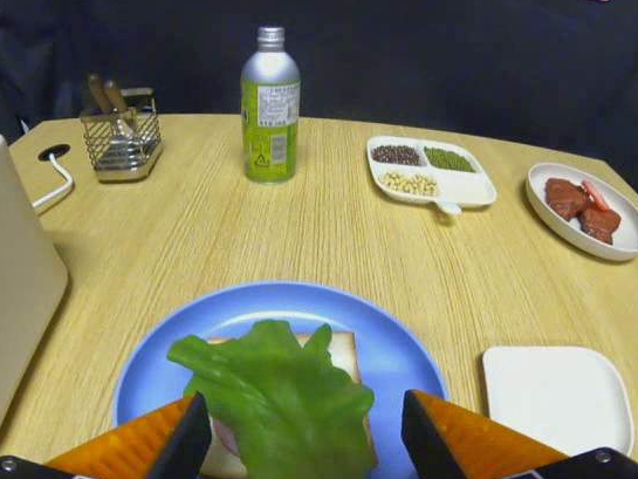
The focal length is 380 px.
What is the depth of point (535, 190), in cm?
42.2
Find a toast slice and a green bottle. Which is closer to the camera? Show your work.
Toast slice: at (220, 462), depth ≈ 17.4 cm
Green bottle: at (273, 79), depth ≈ 35.4 cm
Depths: 17.4 < 35.4
Closer to the camera: toast slice
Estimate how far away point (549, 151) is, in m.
0.620
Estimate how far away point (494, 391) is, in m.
0.227
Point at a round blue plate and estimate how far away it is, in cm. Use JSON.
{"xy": [397, 368], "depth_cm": 24.3}
